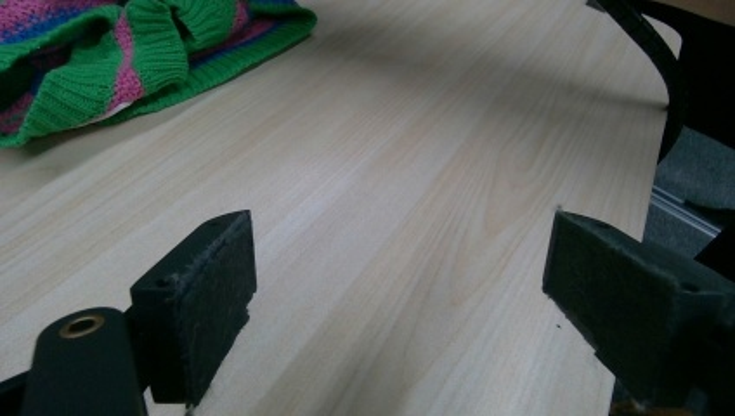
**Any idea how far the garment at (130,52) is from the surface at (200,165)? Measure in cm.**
6.4

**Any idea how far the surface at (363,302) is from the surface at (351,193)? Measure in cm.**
5.5

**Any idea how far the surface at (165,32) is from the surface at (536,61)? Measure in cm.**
24.9

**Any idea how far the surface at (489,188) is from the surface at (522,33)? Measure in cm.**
18.0

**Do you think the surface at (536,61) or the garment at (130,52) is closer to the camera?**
garment at (130,52)

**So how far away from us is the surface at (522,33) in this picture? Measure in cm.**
30.5

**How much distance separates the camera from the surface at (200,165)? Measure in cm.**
17.5

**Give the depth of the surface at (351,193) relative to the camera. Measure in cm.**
18.1

